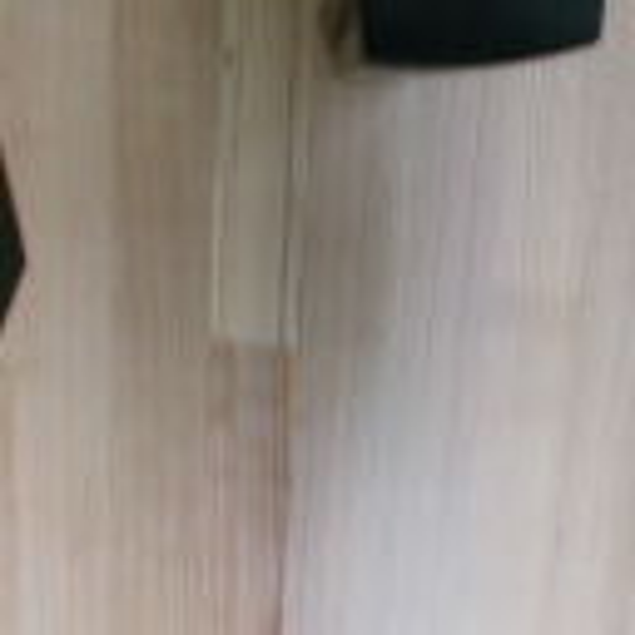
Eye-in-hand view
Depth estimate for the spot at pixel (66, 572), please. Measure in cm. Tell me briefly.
Relative to the camera, the spot at pixel (66, 572) sits at a depth of 23.4cm.

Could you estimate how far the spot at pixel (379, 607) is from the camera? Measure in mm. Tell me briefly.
From the viewpoint of this photo, the spot at pixel (379, 607) is 234mm away.

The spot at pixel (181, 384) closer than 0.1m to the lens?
No

